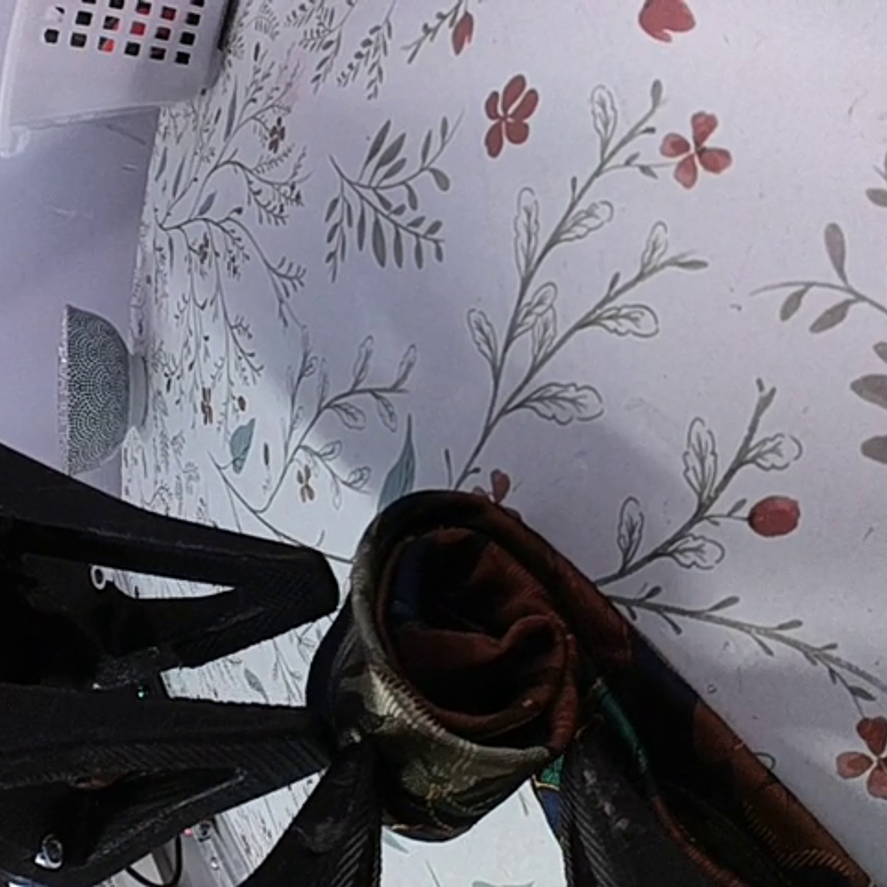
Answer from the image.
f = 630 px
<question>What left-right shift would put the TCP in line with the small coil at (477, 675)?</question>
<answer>right 0.1 cm</answer>
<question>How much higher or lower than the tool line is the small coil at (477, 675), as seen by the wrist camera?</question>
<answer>up 1.6 cm</answer>
